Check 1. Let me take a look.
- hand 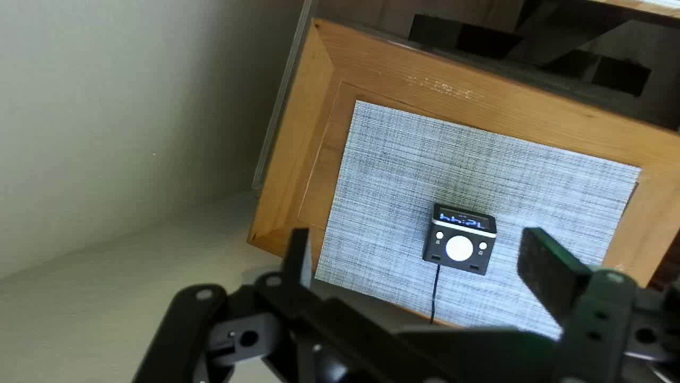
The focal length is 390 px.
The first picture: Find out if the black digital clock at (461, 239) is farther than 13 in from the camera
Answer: yes
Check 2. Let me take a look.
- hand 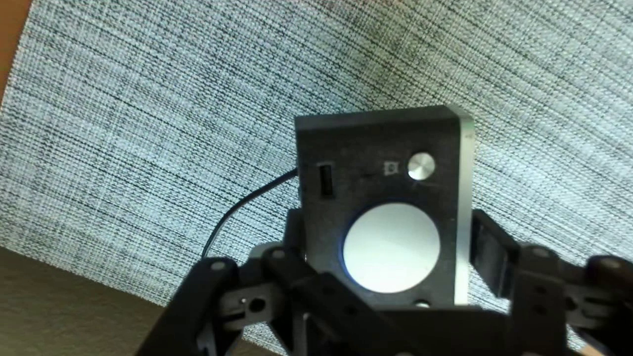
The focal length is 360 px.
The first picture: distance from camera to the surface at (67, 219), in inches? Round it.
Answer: approximately 26 in
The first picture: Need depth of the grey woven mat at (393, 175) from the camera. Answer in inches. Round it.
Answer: approximately 26 in
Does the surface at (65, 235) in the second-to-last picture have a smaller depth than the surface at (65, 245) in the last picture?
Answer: no
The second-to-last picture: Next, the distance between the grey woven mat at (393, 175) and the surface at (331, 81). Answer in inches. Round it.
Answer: approximately 8 in
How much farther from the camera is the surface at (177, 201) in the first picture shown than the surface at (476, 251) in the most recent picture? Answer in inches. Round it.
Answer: 30 in
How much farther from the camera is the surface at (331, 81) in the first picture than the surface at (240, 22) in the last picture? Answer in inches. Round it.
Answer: 18 in
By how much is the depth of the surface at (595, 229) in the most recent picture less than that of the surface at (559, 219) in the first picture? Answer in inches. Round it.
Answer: 14 in
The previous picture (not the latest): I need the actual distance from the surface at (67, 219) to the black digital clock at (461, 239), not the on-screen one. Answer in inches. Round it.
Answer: approximately 25 in
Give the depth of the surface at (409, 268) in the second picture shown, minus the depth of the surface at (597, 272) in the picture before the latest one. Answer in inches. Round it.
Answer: 1 in
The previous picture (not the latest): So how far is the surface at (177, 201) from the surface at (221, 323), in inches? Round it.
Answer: approximately 35 in
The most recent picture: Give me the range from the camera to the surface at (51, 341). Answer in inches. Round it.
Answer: approximately 10 in
